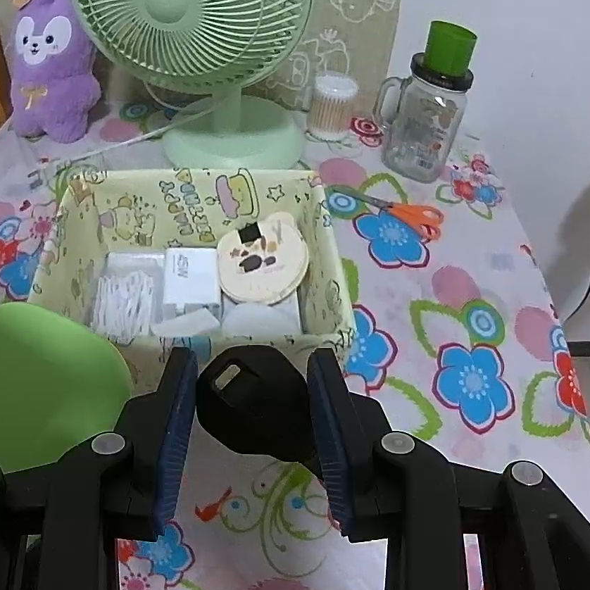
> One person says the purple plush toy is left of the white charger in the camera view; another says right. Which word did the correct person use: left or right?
left
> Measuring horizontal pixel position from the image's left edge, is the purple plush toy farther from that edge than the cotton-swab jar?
no
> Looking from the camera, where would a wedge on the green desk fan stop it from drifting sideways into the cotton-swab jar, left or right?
right
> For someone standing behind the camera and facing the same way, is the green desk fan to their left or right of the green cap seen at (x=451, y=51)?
left
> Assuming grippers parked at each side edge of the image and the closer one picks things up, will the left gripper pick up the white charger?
yes
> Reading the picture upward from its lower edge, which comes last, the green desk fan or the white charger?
the green desk fan
